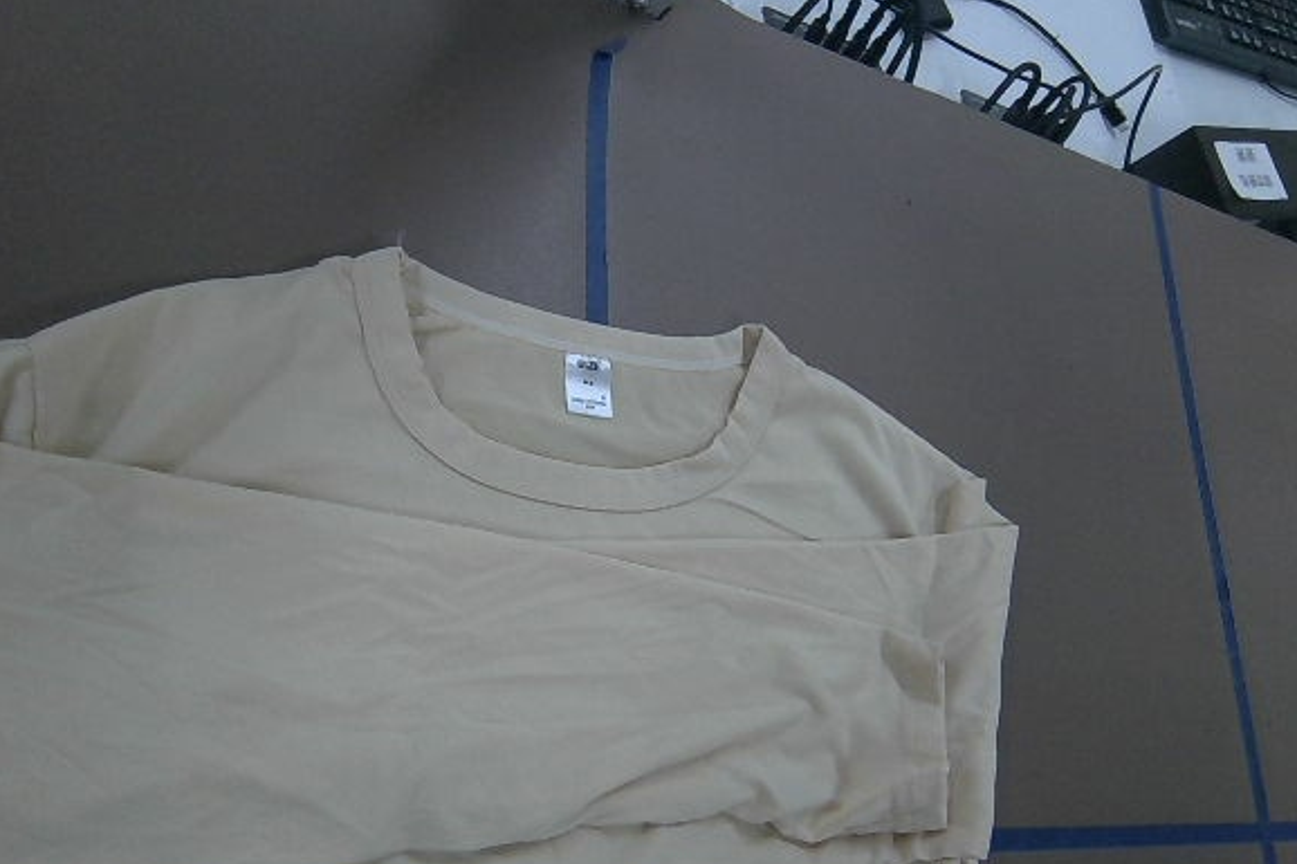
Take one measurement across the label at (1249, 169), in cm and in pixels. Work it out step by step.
Real span: about 5.0 cm
Edge pixels: (1237, 142), (1263, 199)
Span in pixels = sqrt((1263 - 1237)^2 + (199 - 142)^2) = 63 px
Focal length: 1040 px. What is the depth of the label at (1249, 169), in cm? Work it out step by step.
Distance = focal length * real span / span in pixels = 1040 * 5.0 / 63 = 82.5 cm
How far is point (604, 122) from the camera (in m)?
0.47
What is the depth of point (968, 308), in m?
0.55
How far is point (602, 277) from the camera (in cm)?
44.3
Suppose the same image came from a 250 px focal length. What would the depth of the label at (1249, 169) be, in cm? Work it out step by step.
Distance = focal length * real span / span in pixels = 250 * 5.0 / 63 = 19.8 cm
